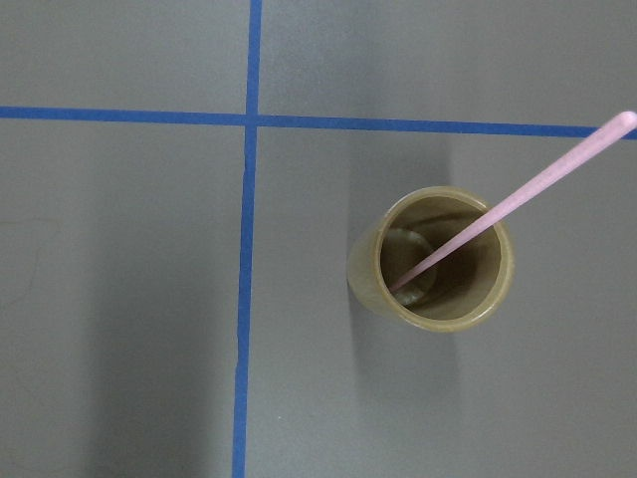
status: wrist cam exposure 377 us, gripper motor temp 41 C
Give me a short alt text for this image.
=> Pink stick in a tan cup, from above
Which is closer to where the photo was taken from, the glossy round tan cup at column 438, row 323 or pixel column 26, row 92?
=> the glossy round tan cup at column 438, row 323
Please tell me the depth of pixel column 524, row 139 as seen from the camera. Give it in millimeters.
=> 396 mm
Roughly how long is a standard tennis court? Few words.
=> About 23.8 metres (78 ft)
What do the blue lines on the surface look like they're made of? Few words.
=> Blue adhesive tape
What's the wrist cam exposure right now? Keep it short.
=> 377 us
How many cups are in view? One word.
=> One
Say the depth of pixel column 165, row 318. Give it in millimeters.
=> 367 mm
